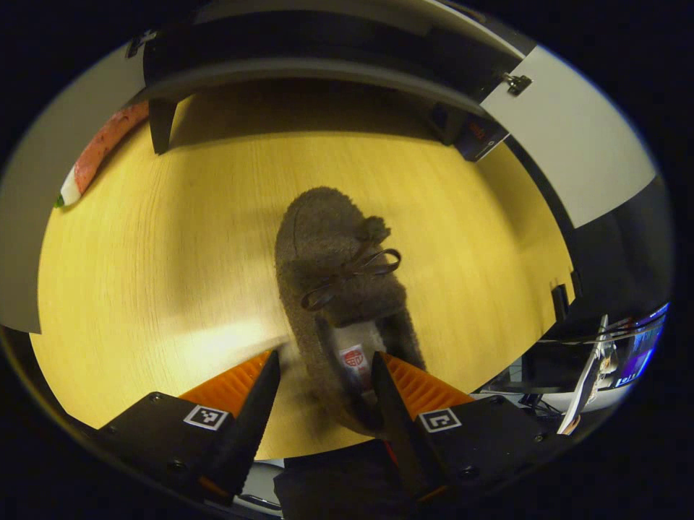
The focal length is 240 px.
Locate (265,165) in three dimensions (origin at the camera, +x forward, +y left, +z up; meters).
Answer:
(0.227, 0.089, 0.122)

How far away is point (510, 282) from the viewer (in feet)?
0.978

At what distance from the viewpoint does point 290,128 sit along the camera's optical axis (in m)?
0.260

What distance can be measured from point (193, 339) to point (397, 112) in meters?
0.525

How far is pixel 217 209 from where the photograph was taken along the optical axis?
0.192 meters

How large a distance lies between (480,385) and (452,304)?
0.139m

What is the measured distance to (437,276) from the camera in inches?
9.74

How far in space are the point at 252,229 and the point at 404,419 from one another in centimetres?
19.9

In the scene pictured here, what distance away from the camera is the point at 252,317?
0.562 ft

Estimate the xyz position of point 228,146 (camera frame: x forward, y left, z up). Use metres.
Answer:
(0.220, 0.139, 0.157)

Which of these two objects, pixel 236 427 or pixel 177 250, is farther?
pixel 177 250

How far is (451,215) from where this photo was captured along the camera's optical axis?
0.289 m

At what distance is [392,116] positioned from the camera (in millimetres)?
356

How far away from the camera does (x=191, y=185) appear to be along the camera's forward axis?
190mm

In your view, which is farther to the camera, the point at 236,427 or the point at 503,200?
the point at 503,200

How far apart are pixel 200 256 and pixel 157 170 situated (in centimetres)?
14.7

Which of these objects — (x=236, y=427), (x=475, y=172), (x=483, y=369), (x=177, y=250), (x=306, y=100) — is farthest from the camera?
(x=475, y=172)
